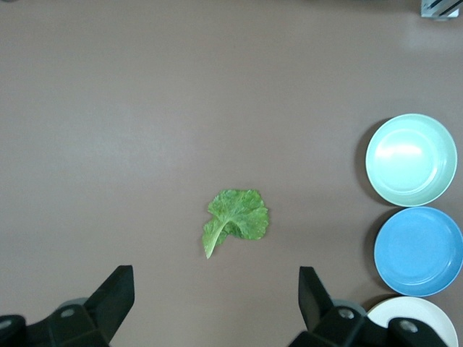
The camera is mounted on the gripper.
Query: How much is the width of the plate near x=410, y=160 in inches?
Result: 7.8
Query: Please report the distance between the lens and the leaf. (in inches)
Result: 23.8
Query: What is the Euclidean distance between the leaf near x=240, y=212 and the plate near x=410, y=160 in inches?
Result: 15.4
